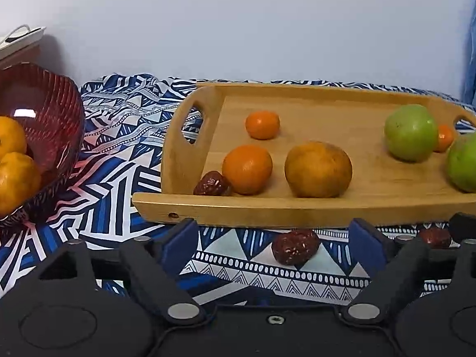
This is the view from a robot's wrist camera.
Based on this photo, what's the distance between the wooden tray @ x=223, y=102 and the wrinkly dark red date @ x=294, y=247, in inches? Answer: 10.2 inches
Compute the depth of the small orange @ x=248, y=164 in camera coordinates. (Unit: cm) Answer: 23.0 centimetres
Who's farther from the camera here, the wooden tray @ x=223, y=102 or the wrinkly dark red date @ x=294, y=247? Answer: the wooden tray
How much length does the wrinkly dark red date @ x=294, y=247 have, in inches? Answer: 1.3 inches
